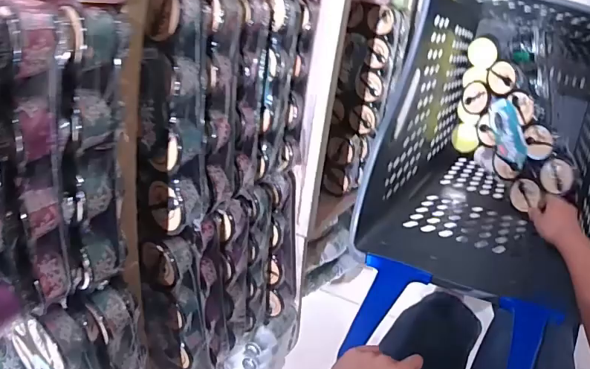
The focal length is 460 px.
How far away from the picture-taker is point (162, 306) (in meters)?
0.617

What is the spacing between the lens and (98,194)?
43.4 cm

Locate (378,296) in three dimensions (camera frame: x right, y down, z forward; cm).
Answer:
(10.9, 15.4, 60.2)

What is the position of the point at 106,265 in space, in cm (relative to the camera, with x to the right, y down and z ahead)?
(-21.0, 9.3, 47.2)

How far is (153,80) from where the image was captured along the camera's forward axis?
1.675 ft

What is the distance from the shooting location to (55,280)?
415mm

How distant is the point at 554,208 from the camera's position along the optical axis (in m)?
0.582

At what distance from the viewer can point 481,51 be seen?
89.4cm

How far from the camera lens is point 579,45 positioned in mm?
868

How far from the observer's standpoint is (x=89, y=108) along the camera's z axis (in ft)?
1.319

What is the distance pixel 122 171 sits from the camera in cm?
46.6

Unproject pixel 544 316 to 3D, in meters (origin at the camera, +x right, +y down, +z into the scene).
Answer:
(0.330, 0.194, 0.543)
